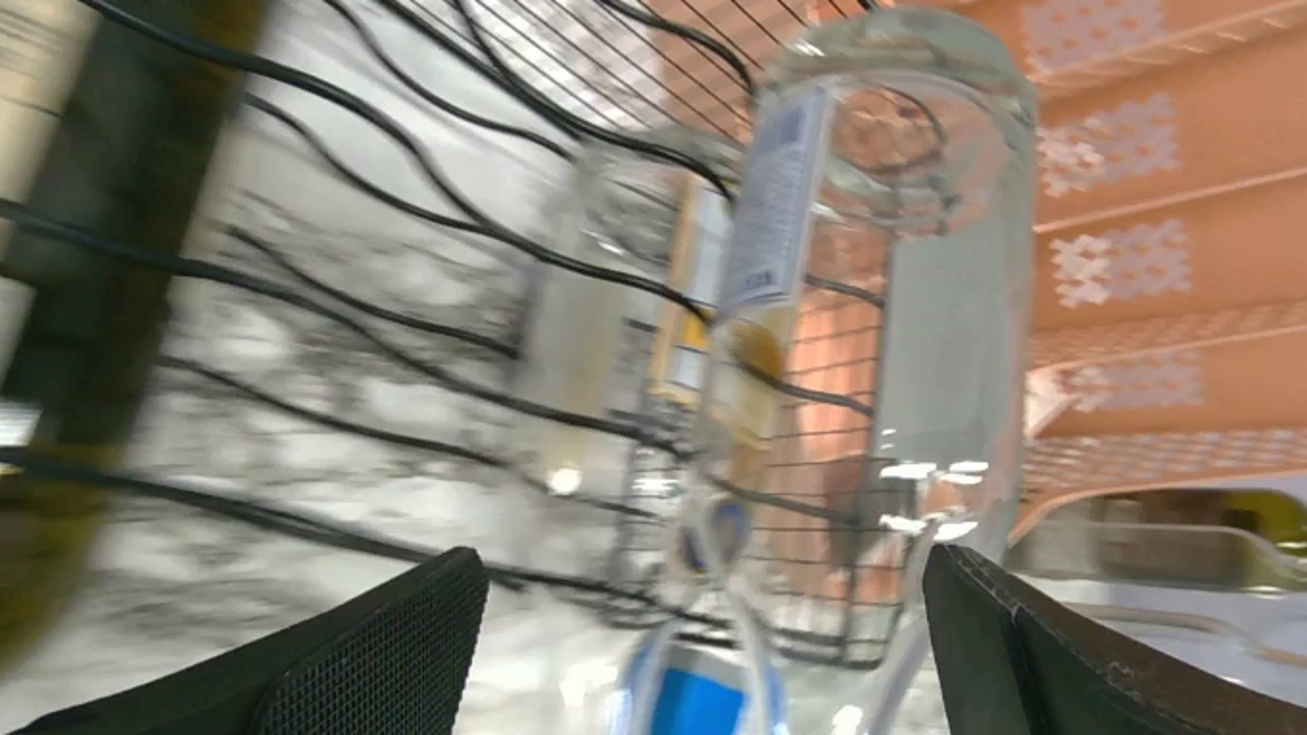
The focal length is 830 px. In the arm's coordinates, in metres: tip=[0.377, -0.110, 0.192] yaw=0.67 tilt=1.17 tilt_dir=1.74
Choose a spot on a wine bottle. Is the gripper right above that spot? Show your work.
Wine bottle: pixel (116, 133)
Spot straight below the gripper: (301, 544)
Gap right in the image ~ -0.055 m
Gap up in the image ~ 0.116 m
Image right, in the arm's axes = (cos(yaw), sin(yaw)) = (cos(0.67), sin(0.67)) = (0.784, 0.621)
Image up, in the arm's axes = (-sin(yaw), cos(yaw)) = (-0.621, 0.784)
Move = gap right * image right + gap up * image up = -0.055 * (0.784, 0.621) + 0.116 * (-0.621, 0.784) = (-0.115, 0.057) m
New position = tip + move = (0.377, -0.110) + (-0.115, 0.057) = (0.262, -0.053) m
Length of the move = sqrt((-0.115)**2 + 0.057**2) = 0.128 m
Lined up (within 0.02 m)? 0.128 >= 0.02, so no
